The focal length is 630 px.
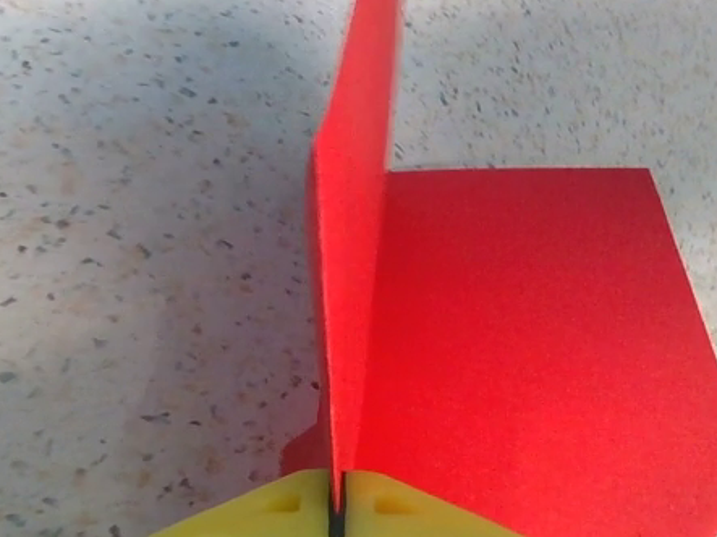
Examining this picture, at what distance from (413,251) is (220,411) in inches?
3.04

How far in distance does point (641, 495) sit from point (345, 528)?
0.133 meters

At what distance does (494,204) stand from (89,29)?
14.0 centimetres

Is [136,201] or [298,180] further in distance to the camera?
[298,180]

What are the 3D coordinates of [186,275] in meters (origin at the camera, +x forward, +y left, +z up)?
(0.165, 0.045, -0.002)

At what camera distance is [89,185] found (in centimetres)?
16.3

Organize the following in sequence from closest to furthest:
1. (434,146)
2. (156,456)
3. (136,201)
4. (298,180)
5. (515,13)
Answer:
1. (156,456)
2. (136,201)
3. (298,180)
4. (434,146)
5. (515,13)

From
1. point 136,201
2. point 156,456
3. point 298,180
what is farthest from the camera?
point 298,180

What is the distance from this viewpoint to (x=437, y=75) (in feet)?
0.803

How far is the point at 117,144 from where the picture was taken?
0.172 meters

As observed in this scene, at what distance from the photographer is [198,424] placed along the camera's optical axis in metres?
0.150

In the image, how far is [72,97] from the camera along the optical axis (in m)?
0.172

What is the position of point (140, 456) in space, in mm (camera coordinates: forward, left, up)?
(141, 50, -43)

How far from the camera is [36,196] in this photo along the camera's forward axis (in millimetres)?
156

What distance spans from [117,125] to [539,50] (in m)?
0.192

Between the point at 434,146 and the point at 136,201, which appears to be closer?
the point at 136,201

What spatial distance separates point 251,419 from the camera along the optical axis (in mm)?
156

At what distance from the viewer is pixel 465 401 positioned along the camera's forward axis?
0.565ft

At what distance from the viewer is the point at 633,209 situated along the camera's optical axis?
23.6cm

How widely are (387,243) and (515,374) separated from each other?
0.176 feet

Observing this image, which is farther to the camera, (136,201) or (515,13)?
(515,13)

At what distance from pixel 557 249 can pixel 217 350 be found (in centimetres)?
11.9

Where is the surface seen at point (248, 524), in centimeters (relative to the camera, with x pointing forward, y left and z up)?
(7.3, 1.3, -3.0)
